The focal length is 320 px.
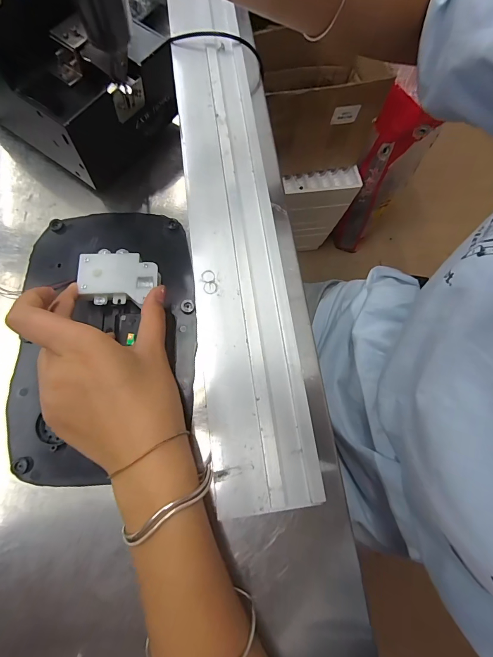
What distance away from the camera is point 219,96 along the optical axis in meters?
0.32

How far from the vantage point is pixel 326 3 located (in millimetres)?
216

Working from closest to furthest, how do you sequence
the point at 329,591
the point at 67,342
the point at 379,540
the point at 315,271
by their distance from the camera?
the point at 67,342
the point at 329,591
the point at 379,540
the point at 315,271

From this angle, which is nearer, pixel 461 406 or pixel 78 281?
pixel 461 406

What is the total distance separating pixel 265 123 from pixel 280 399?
0.973 ft

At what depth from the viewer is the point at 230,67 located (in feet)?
1.10

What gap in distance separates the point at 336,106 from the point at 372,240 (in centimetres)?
58.9

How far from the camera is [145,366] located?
0.20 m

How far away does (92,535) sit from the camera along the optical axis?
23.7 centimetres

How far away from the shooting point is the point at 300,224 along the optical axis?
3.190 feet

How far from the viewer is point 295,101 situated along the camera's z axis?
2.093ft

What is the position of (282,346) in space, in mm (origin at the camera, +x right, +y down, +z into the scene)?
(29, 13, 262)

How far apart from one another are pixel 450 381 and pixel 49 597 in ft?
1.00

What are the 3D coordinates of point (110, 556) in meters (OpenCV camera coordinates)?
(-0.098, 0.162, 0.237)

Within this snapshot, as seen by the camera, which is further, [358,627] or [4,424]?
[358,627]

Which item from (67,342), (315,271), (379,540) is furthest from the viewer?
(315,271)

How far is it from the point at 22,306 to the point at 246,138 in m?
0.25

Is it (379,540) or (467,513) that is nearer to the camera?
(467,513)

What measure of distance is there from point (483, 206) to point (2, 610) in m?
1.53

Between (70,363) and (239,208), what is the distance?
0.632 ft

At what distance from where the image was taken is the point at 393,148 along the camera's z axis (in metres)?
0.83

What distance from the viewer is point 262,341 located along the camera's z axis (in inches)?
10.29

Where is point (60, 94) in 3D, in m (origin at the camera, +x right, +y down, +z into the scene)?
(-0.145, -0.182, 0.238)
